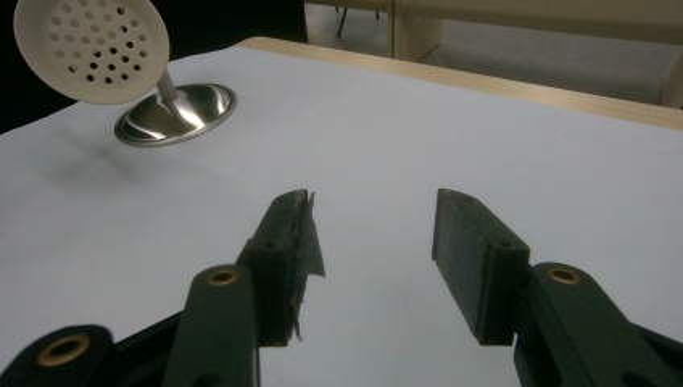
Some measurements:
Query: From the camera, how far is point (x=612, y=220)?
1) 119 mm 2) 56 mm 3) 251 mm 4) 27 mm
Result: 3
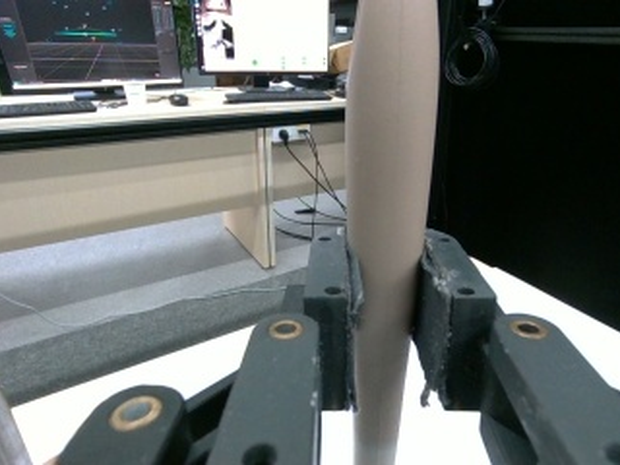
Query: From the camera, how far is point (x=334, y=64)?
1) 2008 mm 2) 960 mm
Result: 1
